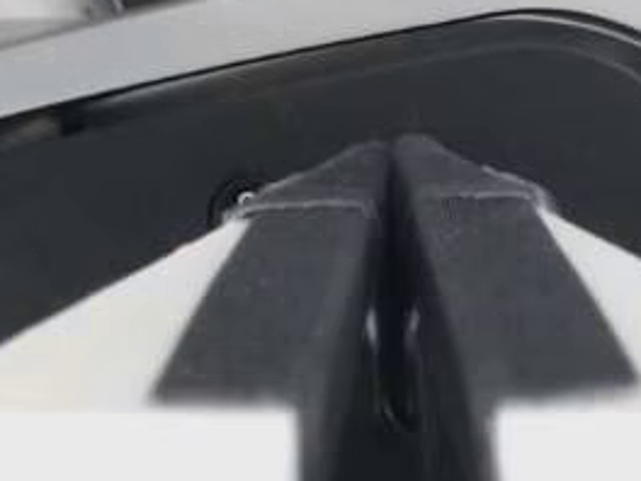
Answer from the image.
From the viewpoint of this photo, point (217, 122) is 6 in away.
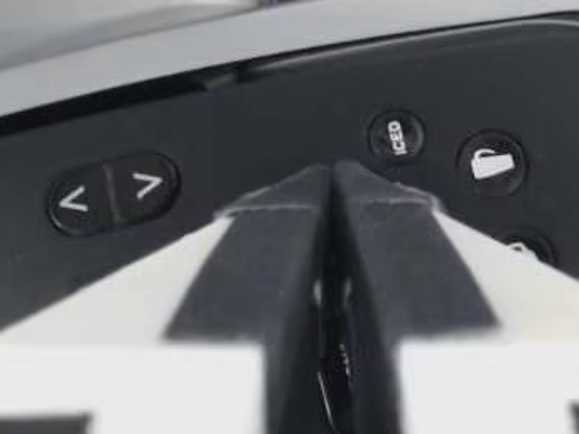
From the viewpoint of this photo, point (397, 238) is 4 in away.
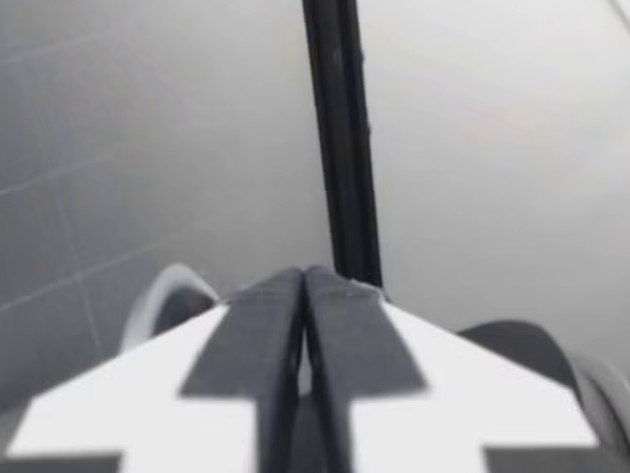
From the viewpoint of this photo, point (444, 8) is 17 in away.
